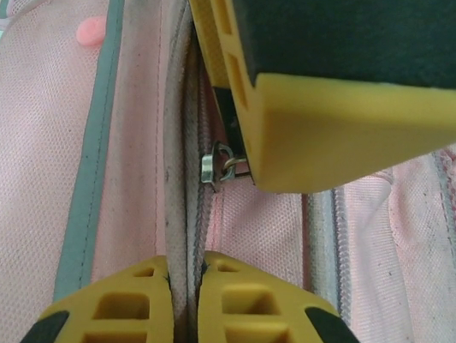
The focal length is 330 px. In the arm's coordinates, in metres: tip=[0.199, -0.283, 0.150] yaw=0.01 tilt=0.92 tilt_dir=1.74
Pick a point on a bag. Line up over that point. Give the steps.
Bag: at (57, 150)
Where the gripper would land: (183, 268)
Gap right in the picture ≈ -0.069 m
Gap up in the picture ≈ 0.059 m
Picture right, in the arm's axes = (cos(yaw), sin(yaw)) = (cos(0.01), sin(0.01)) = (1.000, 0.010)
Picture up, in the arm's axes = (-sin(yaw), cos(yaw)) = (-0.010, 1.000)
Move = gap right × picture right + gap up × picture up = -0.069 × (1.000, 0.010) + 0.059 × (-0.010, 1.000) = (-0.070, 0.058) m
Goal = tip + move = (0.199, -0.283) + (-0.070, 0.058) = (0.129, -0.225) m
Length of the move = √((-0.070)² + 0.058²) = 0.091 m
Lined up to begin with (within 0.02 m)? 0.091 ≥ 0.02, so no
